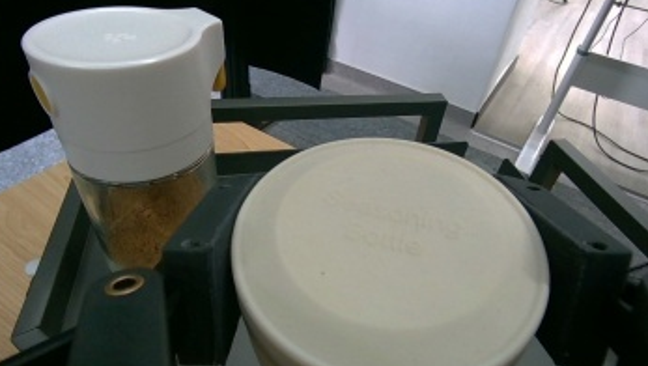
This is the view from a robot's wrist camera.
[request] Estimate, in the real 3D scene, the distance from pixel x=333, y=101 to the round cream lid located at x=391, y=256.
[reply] Approximately 20.2 centimetres.
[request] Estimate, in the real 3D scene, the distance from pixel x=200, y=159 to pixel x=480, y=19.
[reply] Approximately 175.8 centimetres.
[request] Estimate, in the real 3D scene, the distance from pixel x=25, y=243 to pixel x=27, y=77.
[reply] Approximately 88.8 centimetres.
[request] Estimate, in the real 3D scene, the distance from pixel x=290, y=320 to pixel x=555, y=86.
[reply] Approximately 259.3 centimetres.
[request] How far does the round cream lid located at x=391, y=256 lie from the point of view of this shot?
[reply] Approximately 7.0 centimetres.
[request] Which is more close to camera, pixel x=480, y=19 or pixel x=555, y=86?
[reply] Pixel x=480, y=19.
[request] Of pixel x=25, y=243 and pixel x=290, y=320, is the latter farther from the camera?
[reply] No.
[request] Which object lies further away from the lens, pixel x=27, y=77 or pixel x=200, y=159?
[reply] Pixel x=27, y=77.
